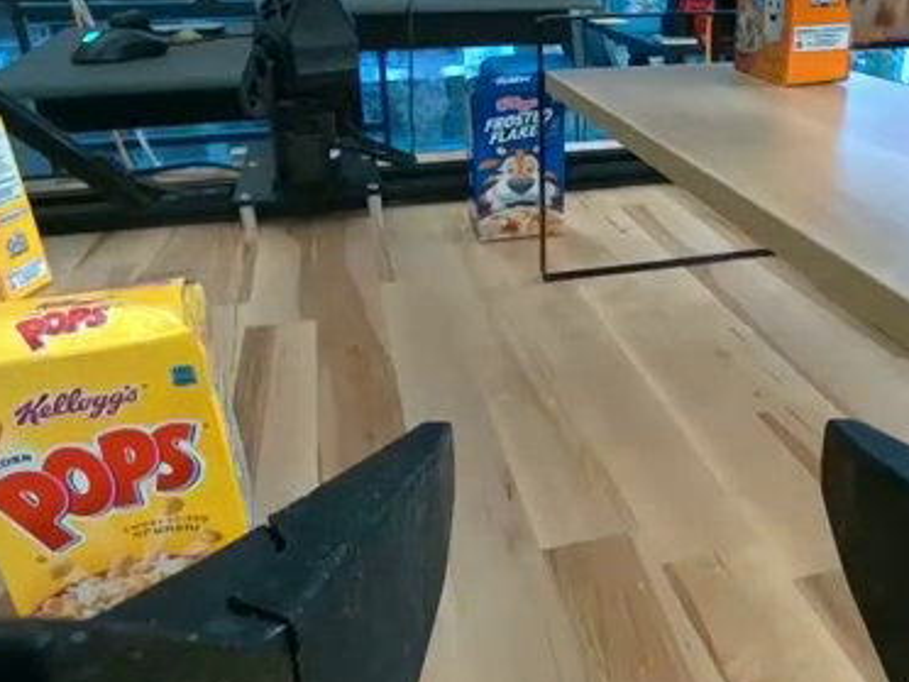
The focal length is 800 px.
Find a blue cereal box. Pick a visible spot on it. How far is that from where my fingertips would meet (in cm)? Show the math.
Where the fingertips would meet: pixel (650, 450), depth ≈ 10.9 cm
Blue cereal box: pixel (504, 118), depth ≈ 61.7 cm
Forward = object depth − fingertip depth = 61.7 − 10.9 = 50.8 cm
Right of the fingertips ≈ -6.4 cm
Down from the fingertips ≈ -17.2 cm
Total distance = √(forward² + right² + down²) = √(50.8² + (-6.4)² + (-17.2)²) = 54.0 cm
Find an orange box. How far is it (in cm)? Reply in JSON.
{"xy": [792, 20], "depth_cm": 44.7}
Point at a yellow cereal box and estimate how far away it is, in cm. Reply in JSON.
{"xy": [64, 377], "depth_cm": 22.9}
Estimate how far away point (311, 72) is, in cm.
63.6
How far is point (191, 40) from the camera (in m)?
1.244
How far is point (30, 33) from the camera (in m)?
3.081
